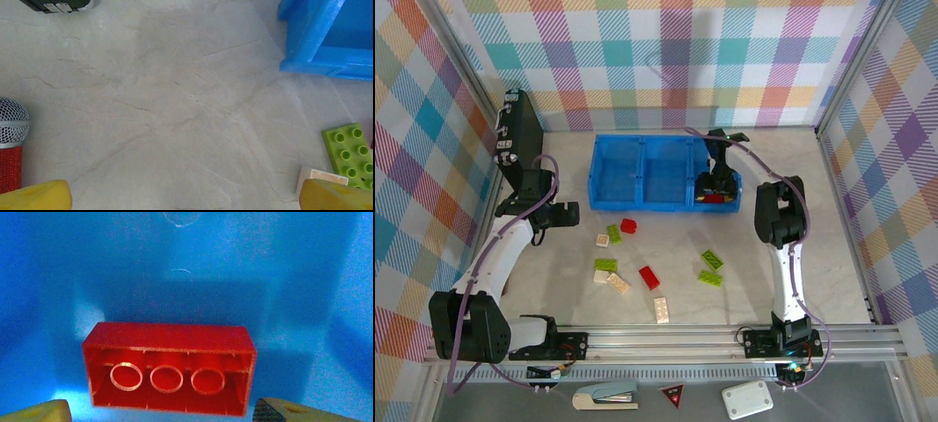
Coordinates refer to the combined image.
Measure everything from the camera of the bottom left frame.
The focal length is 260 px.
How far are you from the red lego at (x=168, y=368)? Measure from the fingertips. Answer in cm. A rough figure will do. Approximately 2 cm
